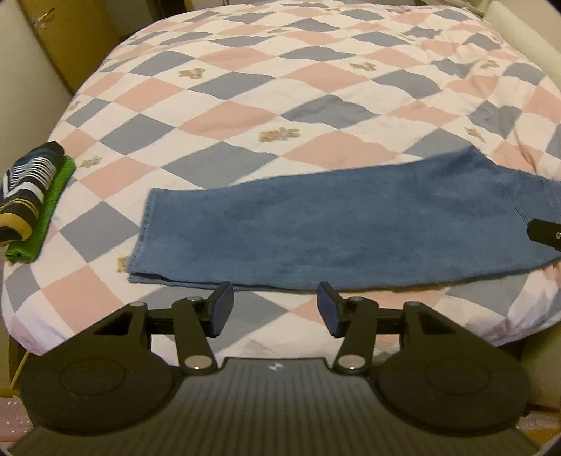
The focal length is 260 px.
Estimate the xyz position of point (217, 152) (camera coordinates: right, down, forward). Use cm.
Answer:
(-11.4, -14.5, 48.9)

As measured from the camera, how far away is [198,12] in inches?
36.22

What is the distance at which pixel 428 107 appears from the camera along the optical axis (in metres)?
0.519

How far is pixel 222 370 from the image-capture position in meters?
0.061

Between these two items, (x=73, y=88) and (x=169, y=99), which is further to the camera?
(x=73, y=88)

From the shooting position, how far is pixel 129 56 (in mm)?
752

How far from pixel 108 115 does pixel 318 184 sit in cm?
61.3

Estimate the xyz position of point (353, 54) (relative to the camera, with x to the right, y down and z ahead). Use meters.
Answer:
(0.229, -0.507, 0.629)

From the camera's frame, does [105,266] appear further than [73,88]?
No

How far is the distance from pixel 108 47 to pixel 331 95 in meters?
2.157

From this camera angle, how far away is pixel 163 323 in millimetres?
85

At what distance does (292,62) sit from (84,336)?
740 mm

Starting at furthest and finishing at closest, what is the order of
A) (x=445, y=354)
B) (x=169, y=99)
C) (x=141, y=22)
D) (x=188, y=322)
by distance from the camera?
(x=141, y=22) > (x=169, y=99) > (x=188, y=322) > (x=445, y=354)

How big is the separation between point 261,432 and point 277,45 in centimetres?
86.6

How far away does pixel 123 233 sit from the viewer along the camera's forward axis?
1.346 feet

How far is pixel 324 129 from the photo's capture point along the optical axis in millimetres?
492

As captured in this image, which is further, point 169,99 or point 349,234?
point 169,99

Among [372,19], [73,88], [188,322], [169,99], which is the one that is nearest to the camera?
[188,322]

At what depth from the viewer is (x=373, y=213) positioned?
386 mm

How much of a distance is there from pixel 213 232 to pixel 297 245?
0.129 meters

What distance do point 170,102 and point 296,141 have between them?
1.161ft

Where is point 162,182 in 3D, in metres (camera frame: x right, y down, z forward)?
(-0.214, -0.084, 0.461)

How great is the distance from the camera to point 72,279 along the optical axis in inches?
14.75
